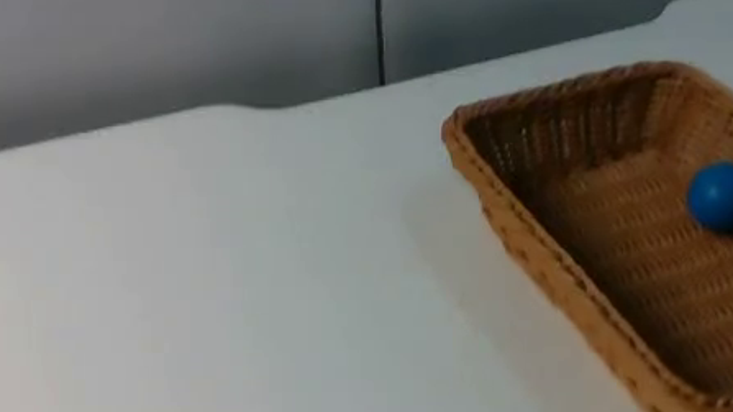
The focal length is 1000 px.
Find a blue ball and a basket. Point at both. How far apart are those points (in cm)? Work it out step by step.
Blue ball: pixel (727, 194), depth ≈ 62.9 cm
Basket: pixel (730, 334), depth ≈ 58.1 cm
Offset in the image plane ≈ 8.7 cm
Depth offset = 62.9 − 58.1 = 4.8 cm
Straight-line distance = √(offset in the image plane² + depth offset²) = √(8.7² + 4.8²) = 9.9 cm
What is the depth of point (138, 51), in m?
0.77
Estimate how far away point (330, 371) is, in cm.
57.2
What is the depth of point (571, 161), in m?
0.70
